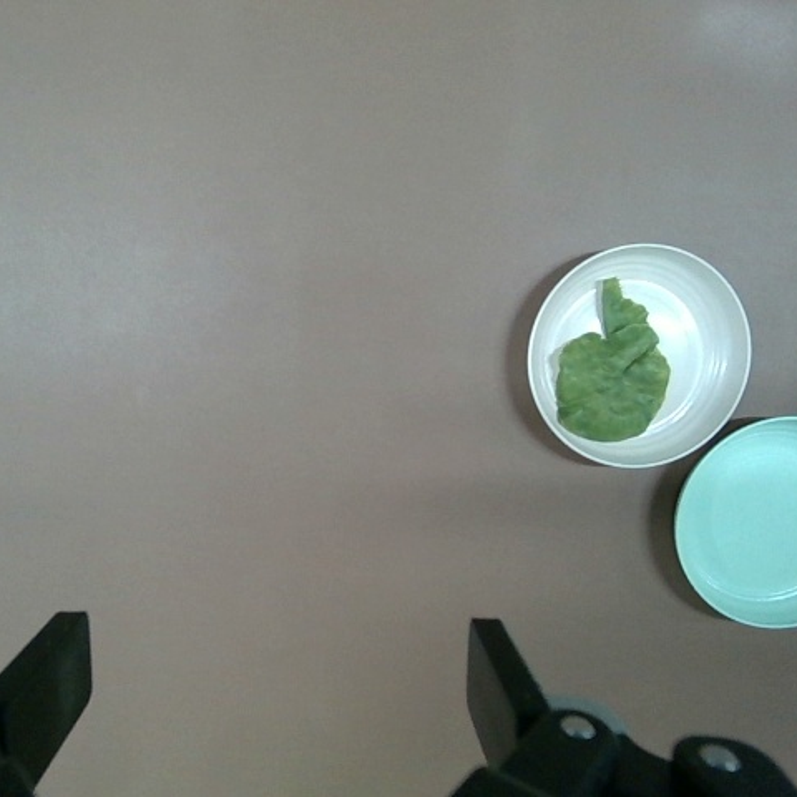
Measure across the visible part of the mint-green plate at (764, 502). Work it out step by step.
Real span ≈ 19.2 cm
Edge pixels: (761, 422), (761, 626)
Span in pixels = 626 - 422 = 204 px
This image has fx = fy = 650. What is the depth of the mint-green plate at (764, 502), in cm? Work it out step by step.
Distance = focal length * real span / span in pixels = 650 * 19.2 / 204 = 61.2 cm
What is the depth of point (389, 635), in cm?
61.6
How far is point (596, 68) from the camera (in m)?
0.56
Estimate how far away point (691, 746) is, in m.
0.10
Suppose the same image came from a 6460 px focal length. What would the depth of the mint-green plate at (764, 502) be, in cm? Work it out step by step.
Distance = focal length * real span / span in pixels = 6460 * 19.2 / 204 = 608.0 cm
